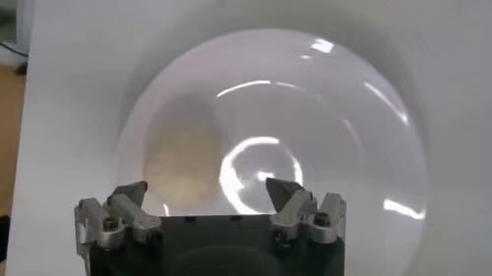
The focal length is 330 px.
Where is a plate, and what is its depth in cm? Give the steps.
Position in the image: (270, 104)
Opposite edges: (146, 90), (425, 199)
Span in the image = sqrt((425 - 146)^2 + (199 - 90)^2) = 300 px
Real span ≈ 30.3 cm
Depth = focal length * real span / span in the image = 330 * 30.3 / 300 = 33.3 cm
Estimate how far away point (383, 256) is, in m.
0.337
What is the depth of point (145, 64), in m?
0.352
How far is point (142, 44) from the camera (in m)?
0.351
